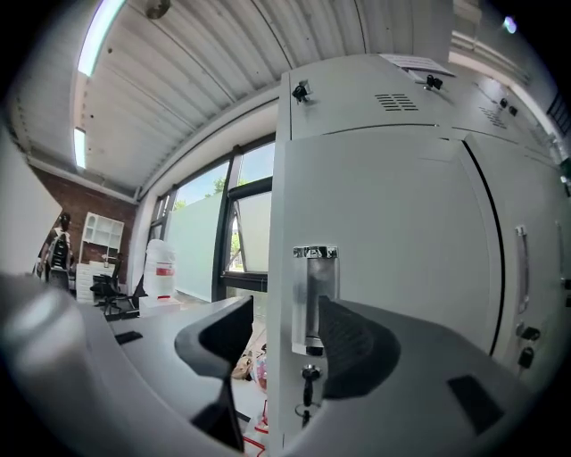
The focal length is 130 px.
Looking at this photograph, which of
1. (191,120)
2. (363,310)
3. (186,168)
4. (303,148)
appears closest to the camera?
(363,310)

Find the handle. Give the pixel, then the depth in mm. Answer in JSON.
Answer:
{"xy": [314, 299], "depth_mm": 123}

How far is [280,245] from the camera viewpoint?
0.164 meters

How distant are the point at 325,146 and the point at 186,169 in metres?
2.434

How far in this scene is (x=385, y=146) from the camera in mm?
136

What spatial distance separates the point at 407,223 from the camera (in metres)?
0.107

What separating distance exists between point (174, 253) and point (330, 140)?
4.218ft

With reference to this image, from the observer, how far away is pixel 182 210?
5.954ft

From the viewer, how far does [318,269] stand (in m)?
0.122

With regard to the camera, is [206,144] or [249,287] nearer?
[249,287]

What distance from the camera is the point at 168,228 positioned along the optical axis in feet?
6.345

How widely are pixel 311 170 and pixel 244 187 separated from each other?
3.924 ft

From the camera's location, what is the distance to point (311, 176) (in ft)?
0.538

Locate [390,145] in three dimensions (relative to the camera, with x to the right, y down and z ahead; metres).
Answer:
(0.139, -0.110, 0.133)

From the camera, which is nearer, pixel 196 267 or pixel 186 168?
pixel 196 267

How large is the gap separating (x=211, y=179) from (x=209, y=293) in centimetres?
143.0

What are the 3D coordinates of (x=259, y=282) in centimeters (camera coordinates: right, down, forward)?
(-19.8, 41.0, 99.5)

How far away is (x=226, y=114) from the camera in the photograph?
3.700ft

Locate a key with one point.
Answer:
(308, 374)
